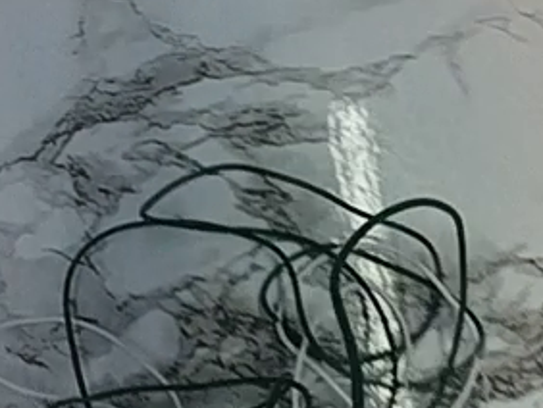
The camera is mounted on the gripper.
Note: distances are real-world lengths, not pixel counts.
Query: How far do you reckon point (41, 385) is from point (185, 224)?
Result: 7.8 centimeters
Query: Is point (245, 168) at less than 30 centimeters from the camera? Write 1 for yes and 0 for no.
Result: 1
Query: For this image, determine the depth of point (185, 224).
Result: 22.2 centimeters
